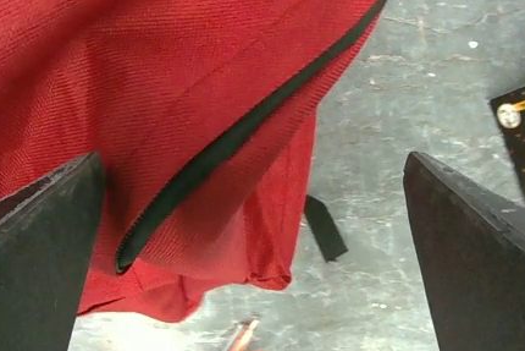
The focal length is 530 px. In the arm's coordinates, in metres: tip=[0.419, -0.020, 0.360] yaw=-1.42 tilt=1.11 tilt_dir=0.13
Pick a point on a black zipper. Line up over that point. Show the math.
Black zipper: at (221, 148)
Going straight down, the gripper lands at: (253, 167)
Gap right in the image ≈ -0.009 m
Gap up in the image ≈ 0.004 m
Image right, in the arm's axes = (cos(yaw), sin(yaw)) = (cos(-1.42), sin(-1.42)) = (0.150, -0.989)
Image up, in the arm's axes = (-sin(yaw), cos(yaw)) = (0.989, 0.150)
Move = gap right · image right + gap up · image up = -0.009 · (0.150, -0.989) + 0.004 · (0.989, 0.150) = (0.003, 0.010) m
New position = tip + move = (0.419, -0.020) + (0.003, 0.010) = (0.422, -0.010) m
Distance to move = √(0.003² + 0.010²) = 0.010 m
Lined up before moving (within 0.02 m)? 0.010 < 0.02, so yes
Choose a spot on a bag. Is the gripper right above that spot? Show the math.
Bag: at (156, 4)
Going straight down, the gripper lands at: (253, 167)
Gap right in the image ≈ -0.029 m
Gap up in the image ≈ 0.045 m
Image right, in the arm's axes = (cos(yaw), sin(yaw)) = (cos(-1.42), sin(-1.42)) = (0.150, -0.989)
Image up, in the arm's axes = (-sin(yaw), cos(yaw)) = (0.989, 0.150)
Move = gap right · image right + gap up · image up = -0.029 · (0.150, -0.989) + 0.045 · (0.989, 0.150) = (0.040, 0.035) m
New position = tip + move = (0.419, -0.020) + (0.040, 0.035) = (0.459, 0.015) m
Distance to move = √(0.040² + 0.035²) = 0.053 m
Lined up (within 0.02 m)? 0.053 ≥ 0.02, so no
